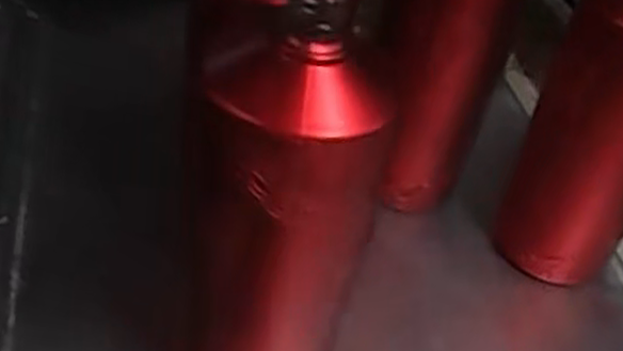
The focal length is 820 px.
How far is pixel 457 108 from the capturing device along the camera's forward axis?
1.741ft

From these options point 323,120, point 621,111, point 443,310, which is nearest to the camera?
point 323,120

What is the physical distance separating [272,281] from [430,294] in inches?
5.99

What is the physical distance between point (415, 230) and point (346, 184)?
235mm

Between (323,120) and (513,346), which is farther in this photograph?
(513,346)

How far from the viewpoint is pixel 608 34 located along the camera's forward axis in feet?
1.419

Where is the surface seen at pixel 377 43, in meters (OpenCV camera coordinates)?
(0.041, -0.083, 0.507)

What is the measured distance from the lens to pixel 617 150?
458 millimetres

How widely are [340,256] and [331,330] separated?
0.154ft

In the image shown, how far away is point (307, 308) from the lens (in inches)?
14.81

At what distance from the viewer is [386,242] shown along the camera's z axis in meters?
0.531

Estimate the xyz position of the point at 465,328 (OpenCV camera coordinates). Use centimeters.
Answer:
(9.0, 8.9, 48.2)

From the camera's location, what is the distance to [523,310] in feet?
1.637

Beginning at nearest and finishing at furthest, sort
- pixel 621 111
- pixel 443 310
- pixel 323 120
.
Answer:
1. pixel 323 120
2. pixel 621 111
3. pixel 443 310

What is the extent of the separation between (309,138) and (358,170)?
26mm

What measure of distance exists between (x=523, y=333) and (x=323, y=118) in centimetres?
24.8

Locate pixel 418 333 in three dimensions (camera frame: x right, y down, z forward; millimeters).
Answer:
(61, 90, 470)

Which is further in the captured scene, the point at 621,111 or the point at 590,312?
the point at 590,312

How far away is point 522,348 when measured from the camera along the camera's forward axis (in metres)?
0.476

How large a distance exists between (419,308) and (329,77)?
0.216m

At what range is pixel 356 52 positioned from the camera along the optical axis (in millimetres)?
497

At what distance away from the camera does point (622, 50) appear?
43.0 cm
